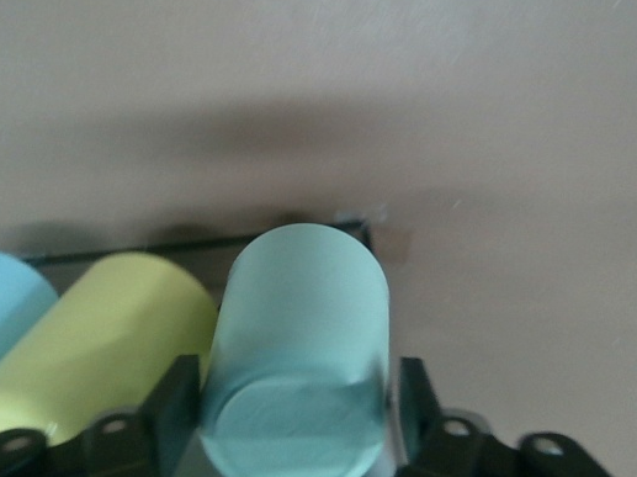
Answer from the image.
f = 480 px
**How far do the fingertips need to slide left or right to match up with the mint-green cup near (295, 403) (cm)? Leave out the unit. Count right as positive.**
-0.1

